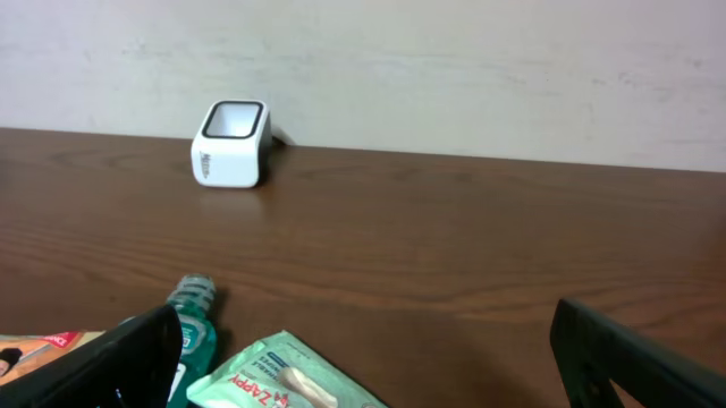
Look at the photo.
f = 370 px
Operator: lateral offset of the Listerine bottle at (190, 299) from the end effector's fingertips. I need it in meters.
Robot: Left 0.131 meters.
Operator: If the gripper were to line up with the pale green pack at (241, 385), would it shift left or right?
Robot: Left.
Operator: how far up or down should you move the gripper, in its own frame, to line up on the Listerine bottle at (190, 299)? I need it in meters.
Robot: Down 0.113 meters.
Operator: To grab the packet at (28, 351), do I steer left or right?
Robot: Left.
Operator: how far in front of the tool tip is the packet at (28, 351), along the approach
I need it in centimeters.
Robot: 9.1 centimeters.
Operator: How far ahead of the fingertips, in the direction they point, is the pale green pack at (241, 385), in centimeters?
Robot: 7.9 centimeters.
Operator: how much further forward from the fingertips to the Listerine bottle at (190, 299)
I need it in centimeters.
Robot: 15.2 centimeters.
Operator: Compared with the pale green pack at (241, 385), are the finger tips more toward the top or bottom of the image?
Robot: Top.
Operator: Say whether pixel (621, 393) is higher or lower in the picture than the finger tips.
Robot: Lower.
